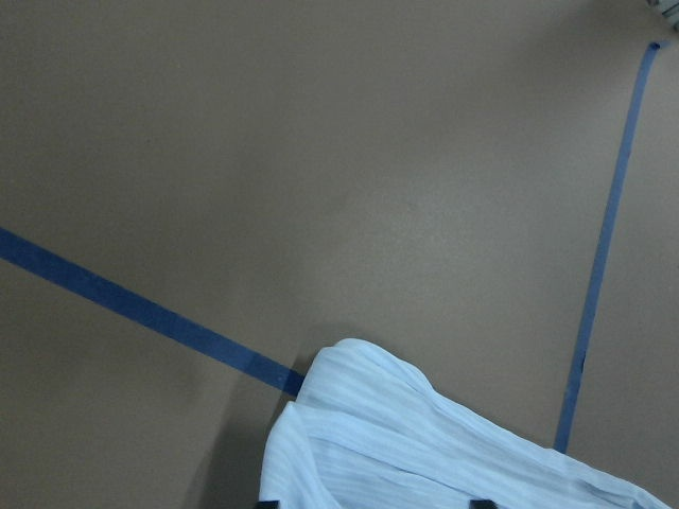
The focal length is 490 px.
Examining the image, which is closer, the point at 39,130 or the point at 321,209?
the point at 39,130

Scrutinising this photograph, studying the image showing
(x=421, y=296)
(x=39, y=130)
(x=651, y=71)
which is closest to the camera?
(x=39, y=130)

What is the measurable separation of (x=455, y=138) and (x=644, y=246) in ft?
0.572

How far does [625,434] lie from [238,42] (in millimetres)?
334

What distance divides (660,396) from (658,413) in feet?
0.039

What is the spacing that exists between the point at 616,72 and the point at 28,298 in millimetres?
428

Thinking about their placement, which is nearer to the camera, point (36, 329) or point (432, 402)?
point (36, 329)

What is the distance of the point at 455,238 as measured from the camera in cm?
29.0

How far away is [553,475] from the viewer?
0.281 m

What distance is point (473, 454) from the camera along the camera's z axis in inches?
10.25

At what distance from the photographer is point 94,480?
19.8cm

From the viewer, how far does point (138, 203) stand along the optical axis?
0.223 m

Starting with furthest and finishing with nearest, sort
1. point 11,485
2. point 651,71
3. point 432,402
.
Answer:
point 651,71 > point 432,402 > point 11,485

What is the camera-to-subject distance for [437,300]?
10.93 inches

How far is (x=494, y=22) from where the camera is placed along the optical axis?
0.345 meters

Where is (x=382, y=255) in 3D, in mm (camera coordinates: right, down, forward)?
(23, -1, 268)

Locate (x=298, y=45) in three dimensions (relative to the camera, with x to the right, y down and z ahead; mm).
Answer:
(-23, -118, 274)

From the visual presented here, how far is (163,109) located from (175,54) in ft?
0.100

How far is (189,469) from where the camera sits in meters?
0.212

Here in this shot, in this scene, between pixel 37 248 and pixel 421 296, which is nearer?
pixel 37 248

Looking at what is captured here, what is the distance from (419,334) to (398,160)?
10.0cm

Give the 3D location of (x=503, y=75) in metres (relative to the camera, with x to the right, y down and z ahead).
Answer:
(0.111, -0.124, 0.336)

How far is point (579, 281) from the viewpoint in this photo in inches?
12.89
